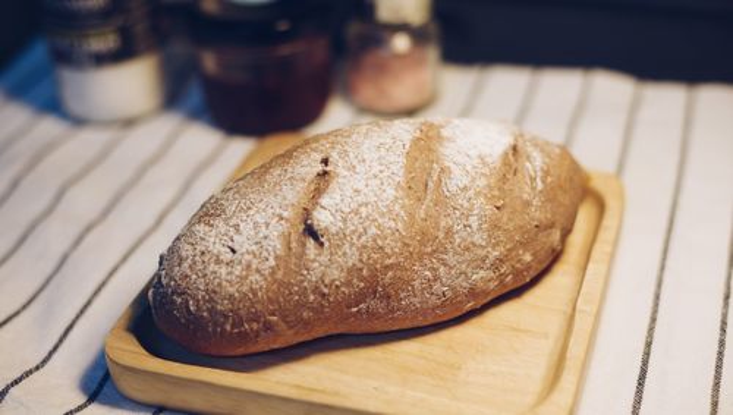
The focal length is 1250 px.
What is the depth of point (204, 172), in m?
0.81
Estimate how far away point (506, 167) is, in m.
0.67
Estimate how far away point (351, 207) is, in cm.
63.3
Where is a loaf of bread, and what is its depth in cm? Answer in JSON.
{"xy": [367, 233], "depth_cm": 62.8}
